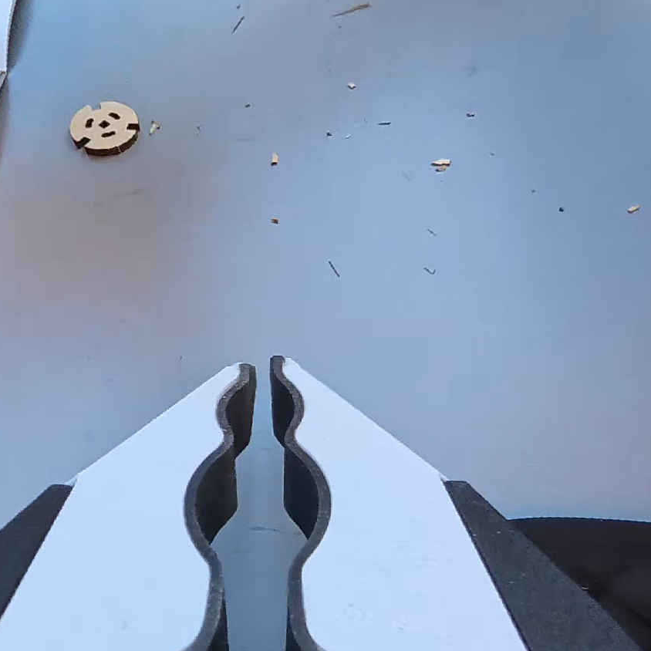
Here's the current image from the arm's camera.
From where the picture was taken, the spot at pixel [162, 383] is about 0.177 metres away.
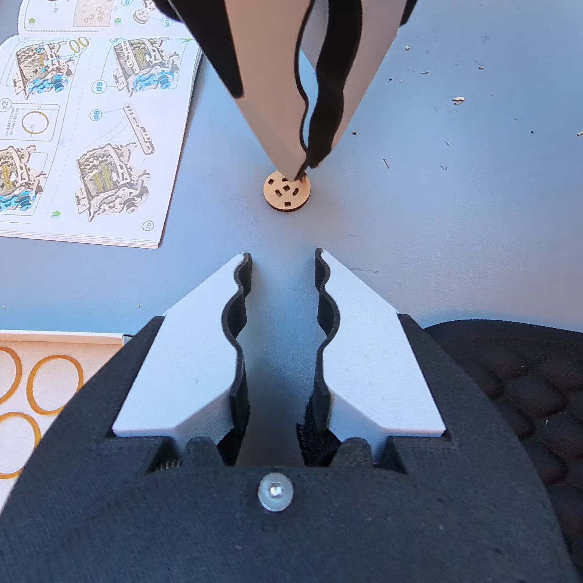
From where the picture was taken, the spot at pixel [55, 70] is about 0.190 metres away.
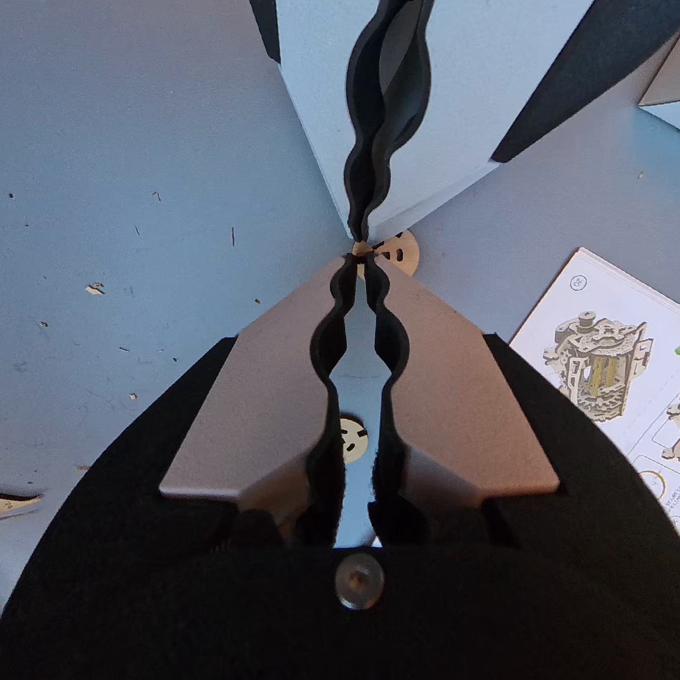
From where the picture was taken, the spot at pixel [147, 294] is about 0.170 metres away.
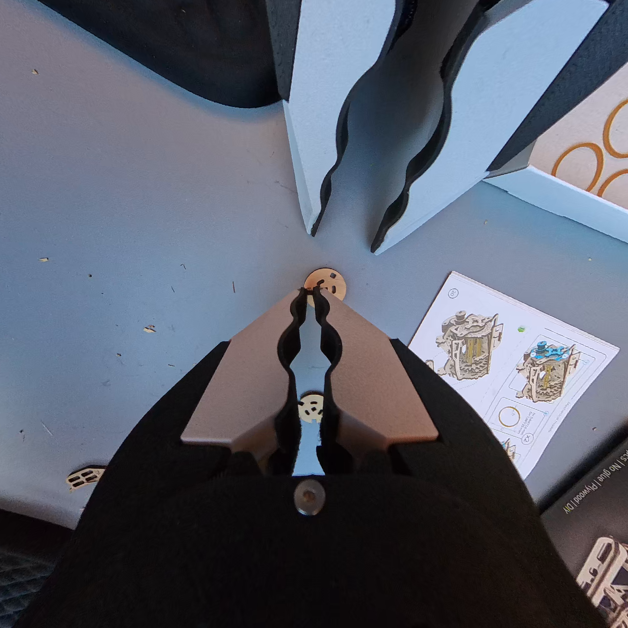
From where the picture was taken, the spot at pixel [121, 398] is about 0.181 metres away.
